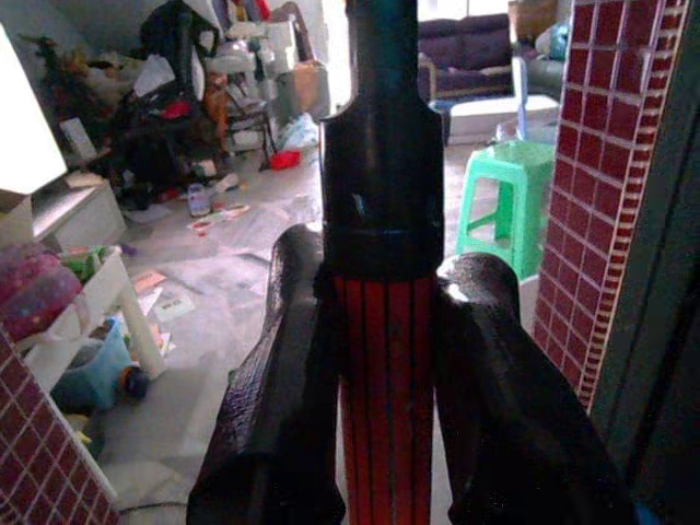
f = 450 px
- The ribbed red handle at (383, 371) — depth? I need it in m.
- Estimated at 0.086 m.
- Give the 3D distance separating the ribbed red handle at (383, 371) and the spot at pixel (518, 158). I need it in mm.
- Close to 1389 mm.
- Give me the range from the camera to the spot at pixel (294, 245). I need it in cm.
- About 9.6 cm.
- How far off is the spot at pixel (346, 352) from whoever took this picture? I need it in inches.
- 3.5 in or so.
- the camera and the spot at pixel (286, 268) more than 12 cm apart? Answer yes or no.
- no
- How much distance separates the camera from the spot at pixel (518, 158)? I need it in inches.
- Depth: 52.8 in.
